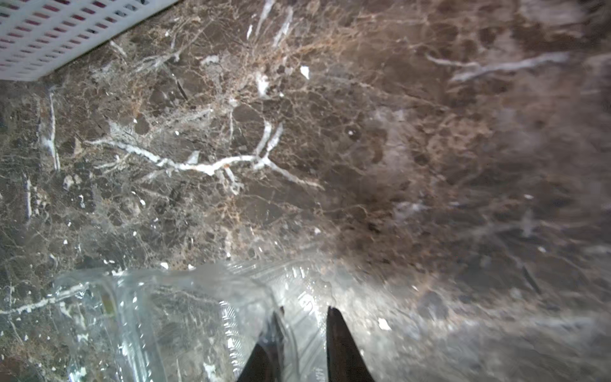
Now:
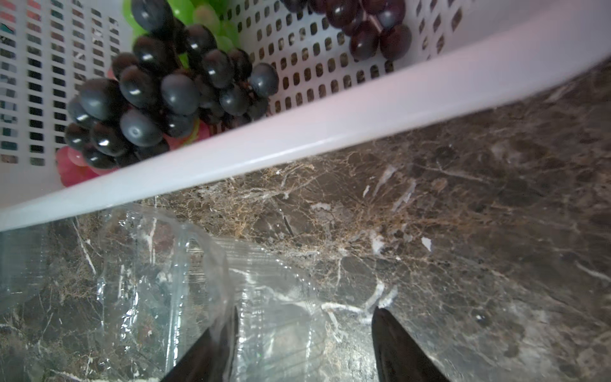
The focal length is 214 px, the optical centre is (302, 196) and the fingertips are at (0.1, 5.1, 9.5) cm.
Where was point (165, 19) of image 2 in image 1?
out of view
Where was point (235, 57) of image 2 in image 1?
out of view
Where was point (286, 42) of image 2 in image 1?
out of view
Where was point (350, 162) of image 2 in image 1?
[233, 3]
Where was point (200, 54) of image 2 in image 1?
out of view
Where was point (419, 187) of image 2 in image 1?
[295, 14]
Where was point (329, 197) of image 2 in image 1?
[216, 48]
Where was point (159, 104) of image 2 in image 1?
out of view
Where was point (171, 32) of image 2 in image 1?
out of view
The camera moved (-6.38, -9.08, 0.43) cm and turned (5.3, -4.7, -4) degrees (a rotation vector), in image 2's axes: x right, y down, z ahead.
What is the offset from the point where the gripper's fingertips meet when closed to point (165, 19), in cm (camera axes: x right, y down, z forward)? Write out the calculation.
Match in image 1: out of view, so can't triangulate
Estimated depth ≈ 10.9 cm
Right of the camera ≈ -7.0 cm
Down from the camera ≈ -8.4 cm
Offset = (right, down, depth) − fingertips = (-7.0, -8.4, 10.9) − (0.1, 5.1, 9.5) = (-7.1, -13.5, 1.4) cm
Would closing now pinch that exact spot? no
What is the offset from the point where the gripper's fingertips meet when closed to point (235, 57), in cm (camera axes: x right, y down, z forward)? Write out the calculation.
Match in image 1: out of view, so can't triangulate
Estimated depth ≈ 13.4 cm
Right of the camera ≈ -4.2 cm
Down from the camera ≈ -8.1 cm
Offset = (right, down, depth) − fingertips = (-4.2, -8.1, 13.4) − (0.1, 5.1, 9.5) = (-4.3, -13.2, 3.9) cm
Would closing now pinch that exact spot? no
